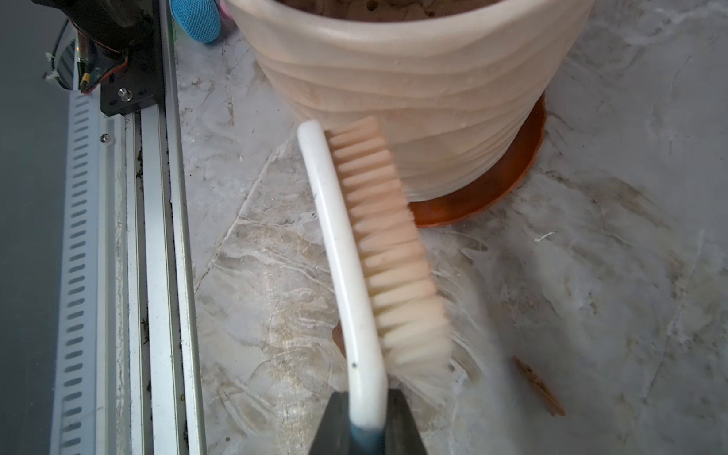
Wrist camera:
Question: Guess how far the pot wall @ x=432, y=87 is from the lens. In cm, please.
Answer: 11.9 centimeters

Question: Guess how far the terracotta saucer @ x=501, y=175 is from the lens. In cm, please.
Answer: 24.7 centimeters

Question: Guess how far the spot at pixel x=638, y=375 is from the lens. In cm, please.
Answer: 20.5 centimeters

Question: Guess how far the spot at pixel x=198, y=289 is from the lens. In cm, please.
Answer: 27.0 centimeters

Question: Guess how far the spot at pixel x=149, y=307 is from the lens. In cm, please.
Answer: 27.2 centimeters

Question: Guess how far the spot at pixel x=267, y=55 is from the lens. In cm, please.
Answer: 12.8 centimeters

